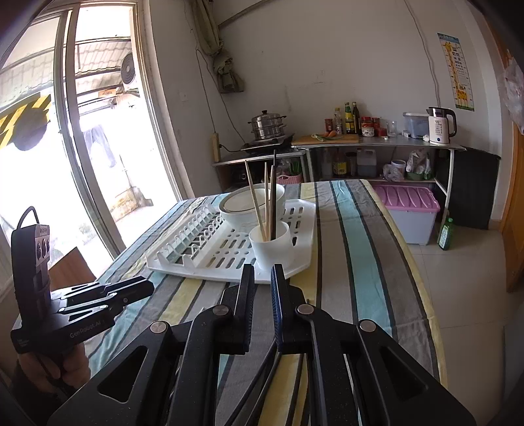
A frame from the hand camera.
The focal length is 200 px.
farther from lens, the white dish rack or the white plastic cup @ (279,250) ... white dish rack
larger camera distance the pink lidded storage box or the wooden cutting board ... wooden cutting board
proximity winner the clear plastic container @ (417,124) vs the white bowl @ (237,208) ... white bowl
